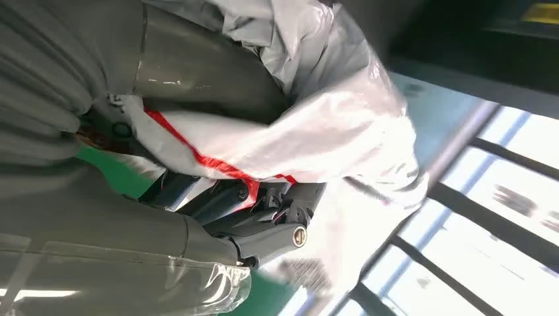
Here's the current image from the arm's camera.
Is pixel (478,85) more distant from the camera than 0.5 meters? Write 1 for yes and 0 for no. 0
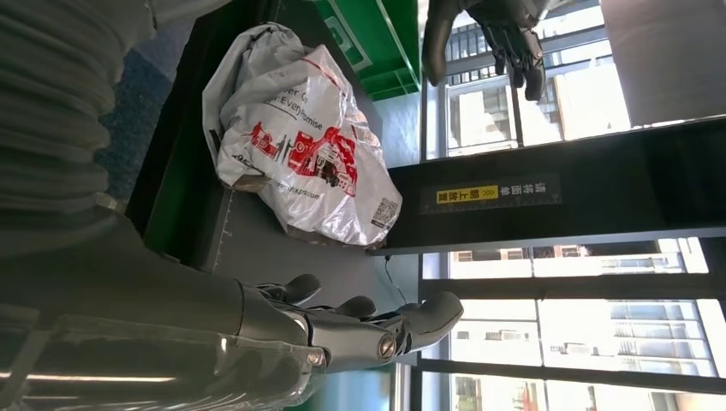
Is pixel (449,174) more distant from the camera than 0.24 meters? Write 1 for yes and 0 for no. 1
